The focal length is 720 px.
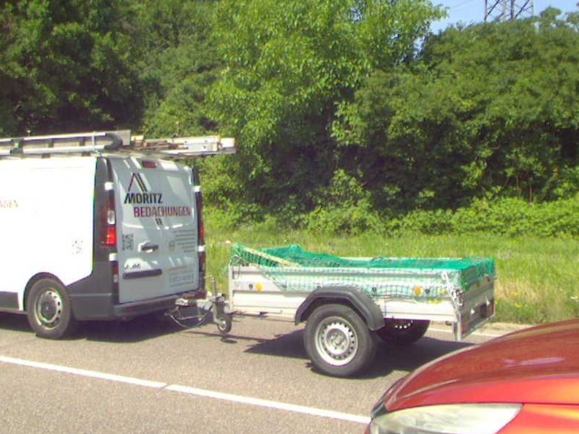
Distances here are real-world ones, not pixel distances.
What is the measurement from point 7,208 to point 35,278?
0.81 metres

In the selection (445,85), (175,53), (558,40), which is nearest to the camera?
(445,85)

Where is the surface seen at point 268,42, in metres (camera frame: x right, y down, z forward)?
(-0.61, -4.71, 19.91)

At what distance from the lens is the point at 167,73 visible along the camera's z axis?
28.6 meters

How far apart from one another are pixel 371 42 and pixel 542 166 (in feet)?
16.7

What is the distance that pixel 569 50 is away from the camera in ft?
60.0

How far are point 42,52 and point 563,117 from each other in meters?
15.6

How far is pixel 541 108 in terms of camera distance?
17353 mm

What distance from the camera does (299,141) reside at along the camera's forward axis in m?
19.5

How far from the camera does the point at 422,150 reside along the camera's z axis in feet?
59.4

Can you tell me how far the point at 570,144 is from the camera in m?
20.0

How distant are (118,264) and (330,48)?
42.2 feet

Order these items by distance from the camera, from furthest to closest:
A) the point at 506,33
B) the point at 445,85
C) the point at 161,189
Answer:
the point at 506,33
the point at 445,85
the point at 161,189

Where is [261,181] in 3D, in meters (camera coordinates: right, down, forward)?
(-0.91, -1.07, 22.25)

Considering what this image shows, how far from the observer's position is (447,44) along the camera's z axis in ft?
66.4

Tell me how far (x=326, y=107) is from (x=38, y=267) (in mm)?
13547

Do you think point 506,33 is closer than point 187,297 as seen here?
No

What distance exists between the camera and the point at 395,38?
21.2m

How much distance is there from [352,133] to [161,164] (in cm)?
1147

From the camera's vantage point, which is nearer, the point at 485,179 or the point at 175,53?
the point at 485,179

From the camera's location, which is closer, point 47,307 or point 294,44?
point 47,307

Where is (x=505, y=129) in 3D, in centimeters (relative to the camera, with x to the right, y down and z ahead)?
(520, -205, 1786)

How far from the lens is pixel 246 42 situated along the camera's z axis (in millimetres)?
20583
